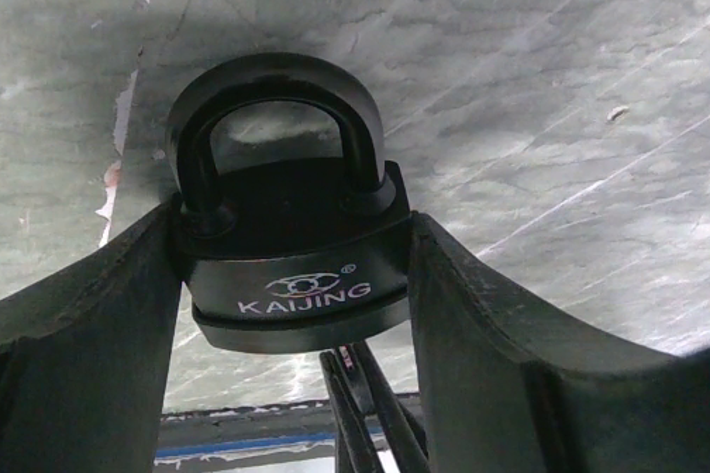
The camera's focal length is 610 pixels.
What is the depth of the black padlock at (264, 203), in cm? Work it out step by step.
True size ≈ 5.0 cm
Opposite edges: (176, 208), (405, 197)
Size in the image = √((405 - 176)² + (208 - 197)²) = 229 px
Depth = focal length · true size / size in the image = 610 · 5.0 / 229 = 13.3 cm
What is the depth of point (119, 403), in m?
0.096
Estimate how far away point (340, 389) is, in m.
0.199
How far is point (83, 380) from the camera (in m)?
0.082
